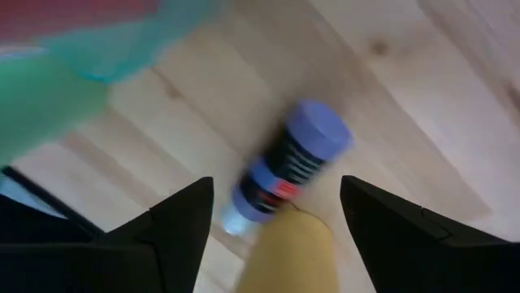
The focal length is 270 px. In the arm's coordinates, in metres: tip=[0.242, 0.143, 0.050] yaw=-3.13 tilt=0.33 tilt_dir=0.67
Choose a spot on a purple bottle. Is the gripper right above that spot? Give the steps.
Purple bottle: at (289, 170)
Spot straight below the gripper: (294, 153)
Gap right in the image: about -0.001 m
Gap up in the image: about -0.011 m
Image right, in the arm's axes = (cos(yaw), sin(yaw)) = (cos(-3.13), sin(-3.13)) = (-1.000, -0.012)
Image up, in the arm's axes = (-sin(yaw), cos(yaw)) = (0.012, -1.000)
Move = gap right * image right + gap up * image up = -0.001 * (-1.000, -0.012) + (-0.011) * (0.012, -1.000) = (0.001, 0.011) m
Target = tip + move = (0.242, 0.143) + (0.001, 0.011) = (0.243, 0.154) m
Distance to move = sqrt(0.001^2 + 0.011^2) = 0.011 m
Lined up (within 0.02 m)? 0.011 < 0.02, so yes
